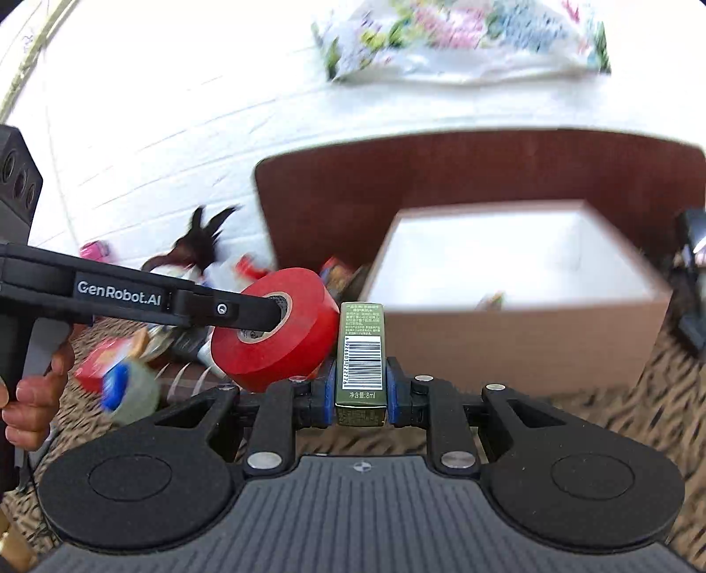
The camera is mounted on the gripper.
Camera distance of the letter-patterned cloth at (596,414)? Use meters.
about 0.250m

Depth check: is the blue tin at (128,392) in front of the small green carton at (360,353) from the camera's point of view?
nope

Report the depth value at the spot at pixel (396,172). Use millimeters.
about 483mm

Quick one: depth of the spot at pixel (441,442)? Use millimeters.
about 63mm

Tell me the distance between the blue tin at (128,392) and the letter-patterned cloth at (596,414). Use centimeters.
about 52.3cm

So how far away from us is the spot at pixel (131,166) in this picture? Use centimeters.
about 55.8cm

